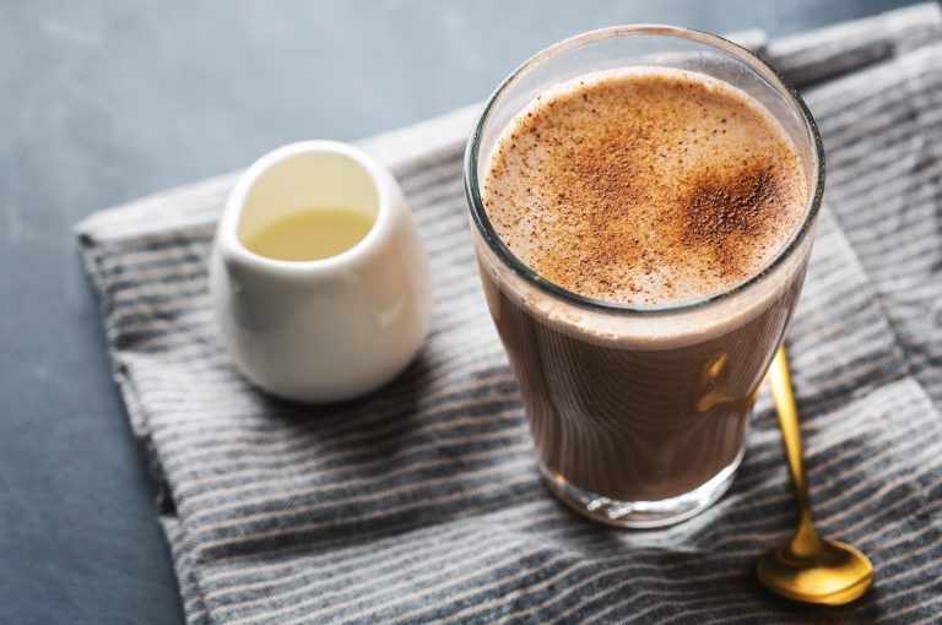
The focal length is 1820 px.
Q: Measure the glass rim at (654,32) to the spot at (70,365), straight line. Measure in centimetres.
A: 21.7 cm
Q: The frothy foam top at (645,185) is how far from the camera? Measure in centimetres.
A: 44.7 cm
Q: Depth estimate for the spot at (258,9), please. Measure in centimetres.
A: 63.7 cm
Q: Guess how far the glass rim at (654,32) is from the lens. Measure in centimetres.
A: 45.7 cm
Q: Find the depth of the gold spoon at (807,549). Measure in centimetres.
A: 49.4 cm
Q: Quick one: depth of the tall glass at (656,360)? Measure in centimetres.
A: 43.4 cm
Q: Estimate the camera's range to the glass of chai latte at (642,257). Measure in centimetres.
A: 43.6 cm
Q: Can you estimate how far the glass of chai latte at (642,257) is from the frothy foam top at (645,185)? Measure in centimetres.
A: 2.1 cm
